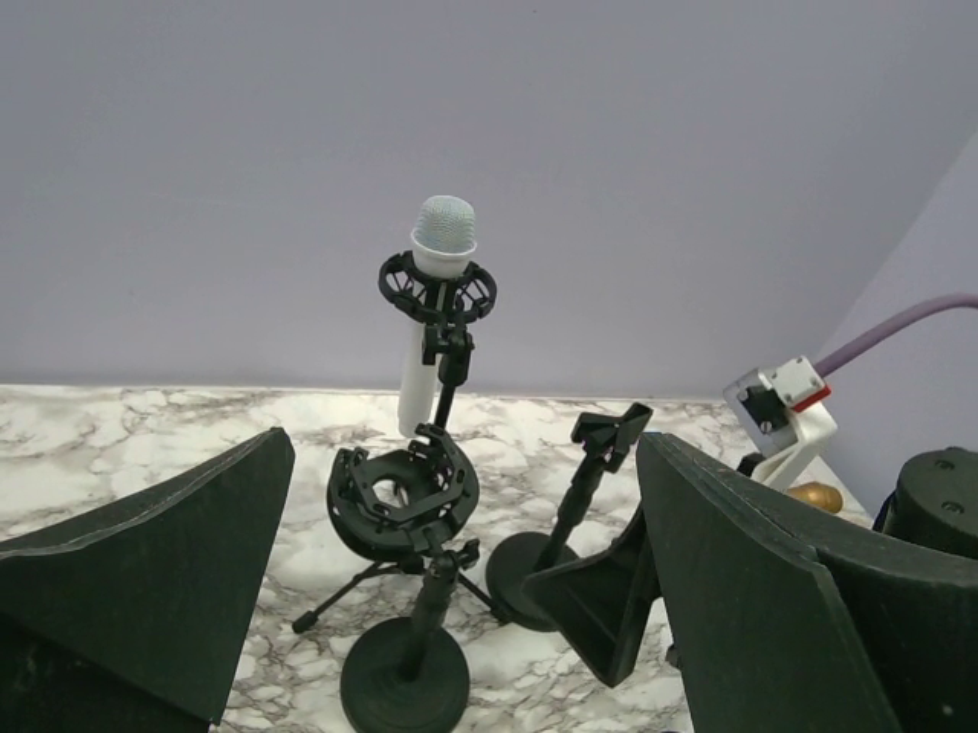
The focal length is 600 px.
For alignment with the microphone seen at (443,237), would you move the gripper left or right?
Left.
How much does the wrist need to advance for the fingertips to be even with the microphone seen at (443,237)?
~11 inches.
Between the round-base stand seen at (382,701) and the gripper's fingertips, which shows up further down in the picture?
The round-base stand seen at (382,701).
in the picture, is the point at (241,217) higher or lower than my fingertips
Higher.
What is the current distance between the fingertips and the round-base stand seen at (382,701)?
~17 inches.
